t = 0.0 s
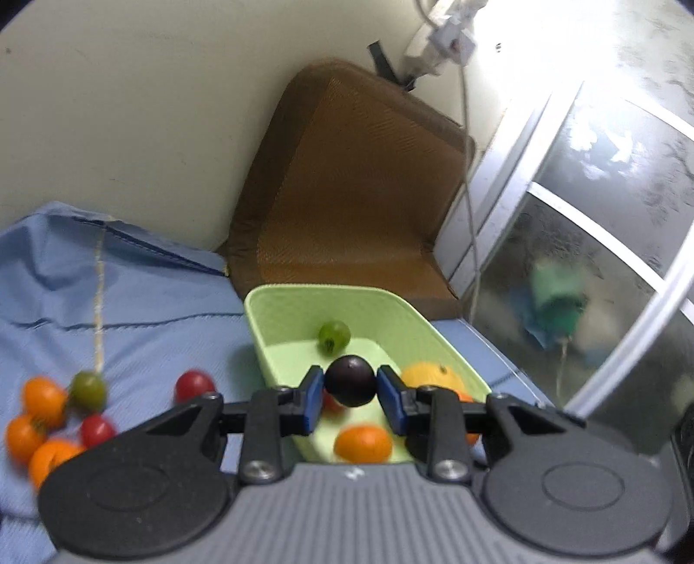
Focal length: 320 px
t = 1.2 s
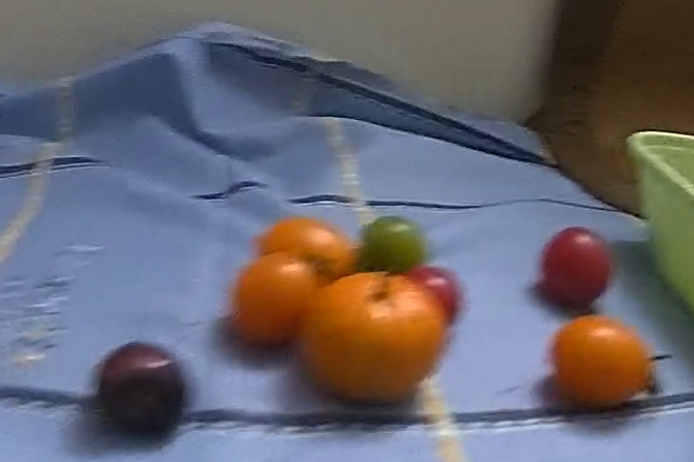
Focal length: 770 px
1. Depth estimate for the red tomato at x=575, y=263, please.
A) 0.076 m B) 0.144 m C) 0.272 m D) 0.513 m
C
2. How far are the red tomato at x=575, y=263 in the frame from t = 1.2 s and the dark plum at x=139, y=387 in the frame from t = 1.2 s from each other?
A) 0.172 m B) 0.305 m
A
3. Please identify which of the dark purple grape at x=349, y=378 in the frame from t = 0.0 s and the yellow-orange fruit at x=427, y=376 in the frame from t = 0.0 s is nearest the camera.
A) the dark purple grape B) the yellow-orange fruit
A
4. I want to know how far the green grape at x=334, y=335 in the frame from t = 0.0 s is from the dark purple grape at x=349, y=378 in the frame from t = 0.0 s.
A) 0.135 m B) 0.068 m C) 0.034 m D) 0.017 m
A
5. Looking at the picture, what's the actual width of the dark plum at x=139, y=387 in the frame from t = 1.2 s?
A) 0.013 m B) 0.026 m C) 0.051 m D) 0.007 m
B
